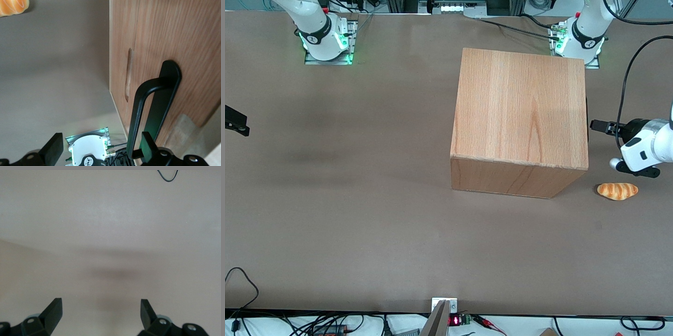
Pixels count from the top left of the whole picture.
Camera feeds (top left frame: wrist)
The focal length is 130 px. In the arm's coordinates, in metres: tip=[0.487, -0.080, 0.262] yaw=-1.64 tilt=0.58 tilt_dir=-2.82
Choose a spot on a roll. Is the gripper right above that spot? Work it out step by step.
Roll: at (12, 7)
Where the gripper would land: (82, 44)
Error right in the picture: about -0.121 m
Error up in the picture: about 0.096 m
Picture right, in the arm's axes = (cos(yaw), sin(yaw)) = (cos(-1.64), sin(-1.64)) = (-0.069, -0.998)
Picture up, in the arm's axes = (-sin(yaw), cos(yaw)) = (0.998, -0.069)
Move = error right * picture right + error up * picture up = -0.121 * (-0.069, -0.998) + 0.096 * (0.998, -0.069) = (0.104, 0.114) m
New position = tip + move = (0.487, -0.080) + (0.104, 0.114) = (0.591, 0.034) m
Length of the move = sqrt(0.104^2 + 0.114^2) = 0.154 m
Lined up (within 0.02 m)? 0.154 >= 0.02, so no
